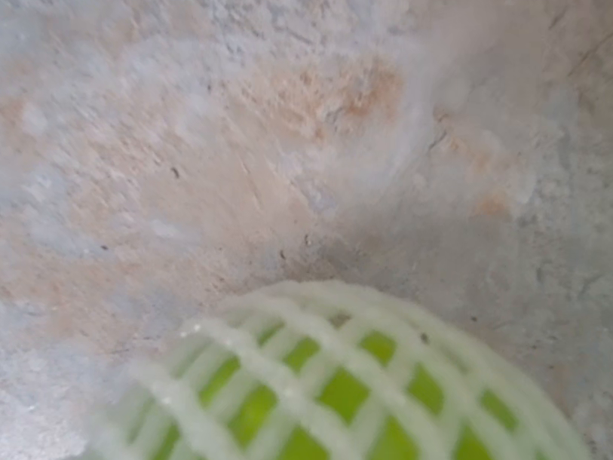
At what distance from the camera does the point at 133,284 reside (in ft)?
0.370

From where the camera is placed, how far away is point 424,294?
0.370 feet

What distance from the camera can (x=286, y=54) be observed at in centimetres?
11.7

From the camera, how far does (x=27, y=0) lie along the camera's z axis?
0.385 feet

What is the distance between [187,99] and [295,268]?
4.2cm

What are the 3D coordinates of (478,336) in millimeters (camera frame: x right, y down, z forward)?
(39, 23, 112)

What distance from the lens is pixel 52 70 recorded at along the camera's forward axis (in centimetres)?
11.6

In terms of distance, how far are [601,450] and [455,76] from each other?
86mm

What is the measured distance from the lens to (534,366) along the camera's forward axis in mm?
112

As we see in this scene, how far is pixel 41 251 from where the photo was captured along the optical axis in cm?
11.3

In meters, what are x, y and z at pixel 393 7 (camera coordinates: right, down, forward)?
(0.019, -0.043, 0.118)

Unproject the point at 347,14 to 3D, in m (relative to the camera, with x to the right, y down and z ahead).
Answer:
(0.009, -0.042, 0.118)

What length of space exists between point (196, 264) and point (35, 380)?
4.4cm

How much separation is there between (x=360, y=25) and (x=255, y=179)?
3.8cm

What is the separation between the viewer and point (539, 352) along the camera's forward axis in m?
0.112

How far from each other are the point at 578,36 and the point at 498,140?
0.027 m

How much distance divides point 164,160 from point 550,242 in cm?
8.8

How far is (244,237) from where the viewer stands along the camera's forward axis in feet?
0.373
